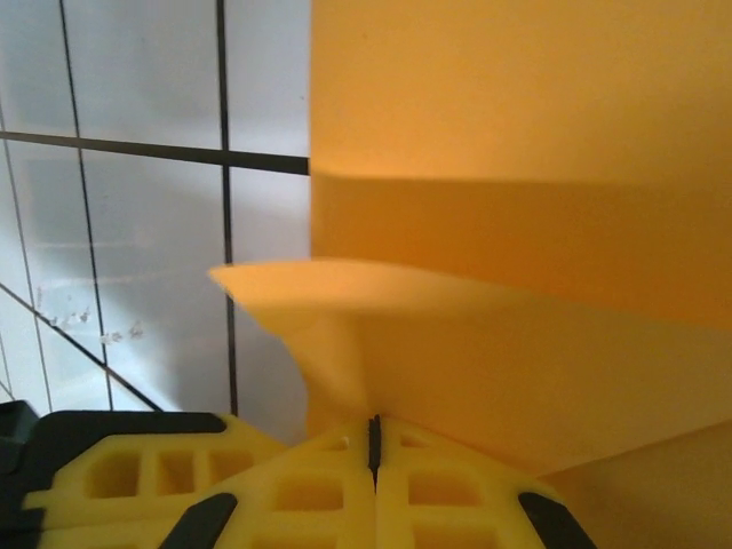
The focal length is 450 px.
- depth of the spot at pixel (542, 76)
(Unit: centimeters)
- ~6.7 centimeters
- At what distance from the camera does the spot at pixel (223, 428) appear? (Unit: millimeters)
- ~109 millimeters
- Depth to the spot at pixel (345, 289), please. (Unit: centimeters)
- ~9.7 centimeters
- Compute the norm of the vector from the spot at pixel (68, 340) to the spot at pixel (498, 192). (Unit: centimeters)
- ~24.7 centimeters
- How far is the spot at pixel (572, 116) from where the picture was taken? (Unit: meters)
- ~0.066 meters
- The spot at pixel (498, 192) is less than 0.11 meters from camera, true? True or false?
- true
